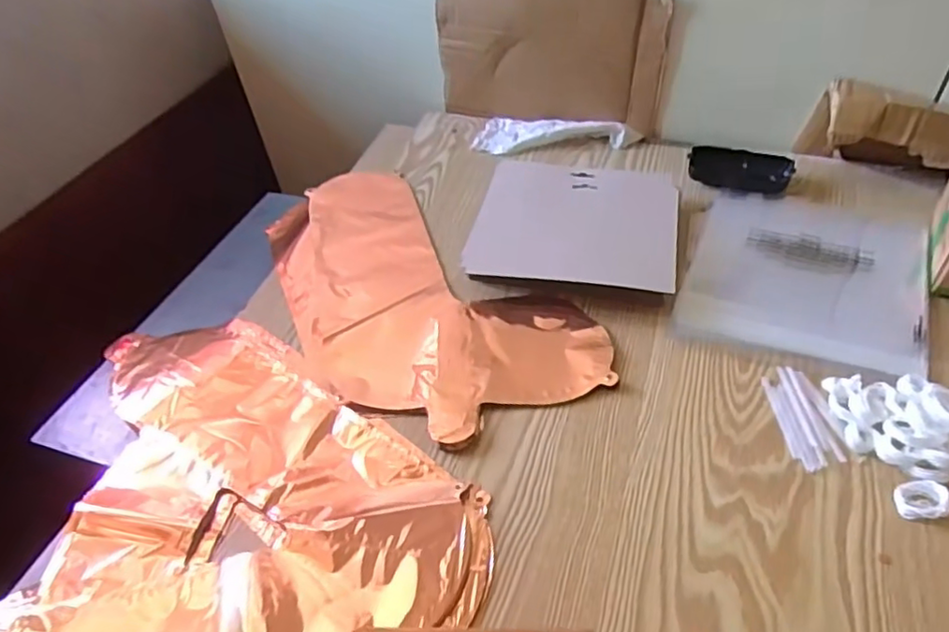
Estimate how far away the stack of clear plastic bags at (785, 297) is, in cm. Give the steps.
Edges: (688, 266), (928, 315)
Physical span: about 23.5 cm
Span in pixels = sqrt((928 - 688)^2 + (315 - 266)^2) = 245 px
Focal length: about 620 px
Distance from the camera = focal length * physical span / span in pixels = 620 * 23.5 / 245 = 59.5 cm
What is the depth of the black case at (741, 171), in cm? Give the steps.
Edges: (688, 163), (792, 177)
Physical span: about 11.8 cm
Span in pixels = sqrt((792 - 688)^2 + (177 - 163)^2) = 105 px
Distance from the camera = focal length * physical span / span in pixels = 620 * 11.8 / 105 = 69.7 cm
